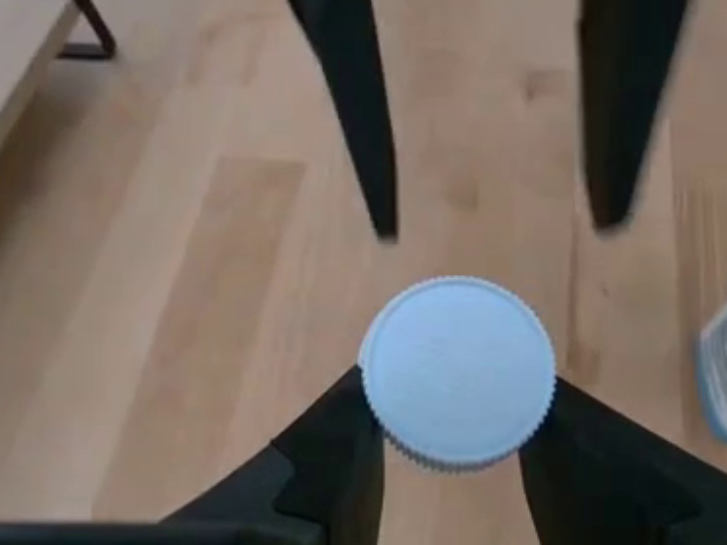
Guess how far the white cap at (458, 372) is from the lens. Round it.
8 cm
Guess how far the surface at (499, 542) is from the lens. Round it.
23 cm
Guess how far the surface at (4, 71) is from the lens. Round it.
34 cm
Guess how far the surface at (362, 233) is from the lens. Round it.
31 cm
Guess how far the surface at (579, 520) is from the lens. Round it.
8 cm
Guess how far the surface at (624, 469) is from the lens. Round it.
7 cm
